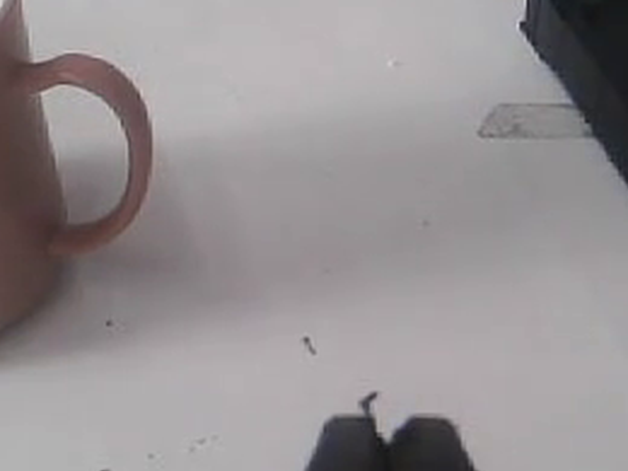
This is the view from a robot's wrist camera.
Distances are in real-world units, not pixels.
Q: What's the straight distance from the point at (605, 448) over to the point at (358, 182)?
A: about 12.2 centimeters
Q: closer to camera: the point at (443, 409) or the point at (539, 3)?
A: the point at (443, 409)
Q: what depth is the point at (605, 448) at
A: about 30.3 centimeters
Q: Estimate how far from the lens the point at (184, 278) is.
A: about 34.7 centimeters
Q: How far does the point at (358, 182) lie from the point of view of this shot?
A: about 38.1 centimeters
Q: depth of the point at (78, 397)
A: about 31.3 centimeters
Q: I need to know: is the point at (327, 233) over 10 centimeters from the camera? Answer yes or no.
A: yes
